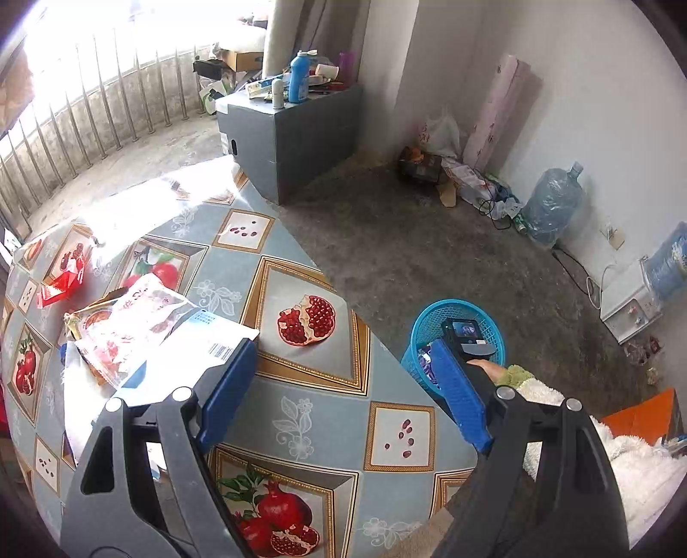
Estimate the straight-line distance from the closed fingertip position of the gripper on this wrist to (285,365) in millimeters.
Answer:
126

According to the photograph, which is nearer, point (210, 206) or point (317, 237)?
point (210, 206)

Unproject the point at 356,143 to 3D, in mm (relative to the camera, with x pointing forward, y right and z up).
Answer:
(1284, 59, 689)

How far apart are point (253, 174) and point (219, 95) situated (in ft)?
2.214

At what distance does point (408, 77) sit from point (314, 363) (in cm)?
121.4

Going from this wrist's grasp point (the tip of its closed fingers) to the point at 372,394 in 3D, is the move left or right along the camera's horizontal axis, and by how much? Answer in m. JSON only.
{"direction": "right", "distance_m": 0.026}

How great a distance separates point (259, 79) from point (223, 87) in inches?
12.23

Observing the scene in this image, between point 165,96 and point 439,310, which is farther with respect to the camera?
point 165,96

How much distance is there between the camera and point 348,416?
21.0 cm

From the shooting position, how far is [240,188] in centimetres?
36.0

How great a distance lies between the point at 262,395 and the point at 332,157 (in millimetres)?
1129

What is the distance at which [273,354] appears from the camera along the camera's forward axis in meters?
0.235

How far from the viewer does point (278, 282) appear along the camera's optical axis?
280 mm

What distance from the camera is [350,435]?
0.656 ft

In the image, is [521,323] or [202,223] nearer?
[202,223]

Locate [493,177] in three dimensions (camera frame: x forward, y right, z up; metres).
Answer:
(1.299, 0.864, 0.556)

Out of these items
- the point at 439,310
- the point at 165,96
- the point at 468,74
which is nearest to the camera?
the point at 439,310

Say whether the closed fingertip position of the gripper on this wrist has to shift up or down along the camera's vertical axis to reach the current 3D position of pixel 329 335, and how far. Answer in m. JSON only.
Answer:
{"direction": "down", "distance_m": 0.027}

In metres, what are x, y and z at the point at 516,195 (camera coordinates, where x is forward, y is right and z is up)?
(1.292, 1.026, 0.461)

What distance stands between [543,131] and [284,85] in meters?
1.280

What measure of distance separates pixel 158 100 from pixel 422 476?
234.5cm

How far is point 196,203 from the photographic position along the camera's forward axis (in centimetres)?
33.3

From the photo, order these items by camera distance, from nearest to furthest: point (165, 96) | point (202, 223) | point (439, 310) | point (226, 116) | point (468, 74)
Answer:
point (202, 223) → point (439, 310) → point (226, 116) → point (468, 74) → point (165, 96)

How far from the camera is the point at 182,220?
0.312 m

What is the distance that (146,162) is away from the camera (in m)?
1.171

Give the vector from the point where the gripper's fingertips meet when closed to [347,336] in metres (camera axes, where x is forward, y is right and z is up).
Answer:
(0.126, 0.002, -0.028)

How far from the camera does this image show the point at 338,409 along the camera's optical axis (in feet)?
0.699
